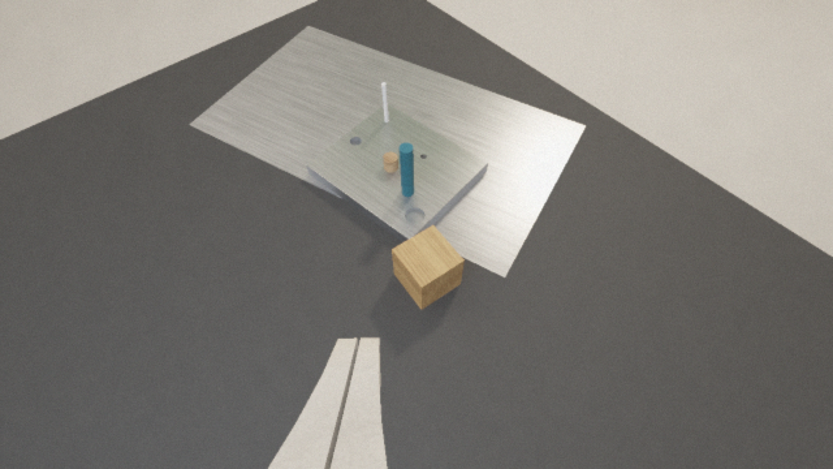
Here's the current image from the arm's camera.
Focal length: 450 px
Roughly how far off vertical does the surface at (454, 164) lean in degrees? 90
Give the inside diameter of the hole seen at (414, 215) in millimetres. 19
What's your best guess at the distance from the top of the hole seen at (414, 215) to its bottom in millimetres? 4
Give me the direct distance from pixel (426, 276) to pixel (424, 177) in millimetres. 134
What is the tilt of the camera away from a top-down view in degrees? 33
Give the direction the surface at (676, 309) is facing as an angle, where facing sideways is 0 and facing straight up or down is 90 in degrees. 90
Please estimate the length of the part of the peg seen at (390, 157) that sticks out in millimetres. 15
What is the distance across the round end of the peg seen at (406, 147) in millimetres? 13
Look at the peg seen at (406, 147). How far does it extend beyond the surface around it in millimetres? 63
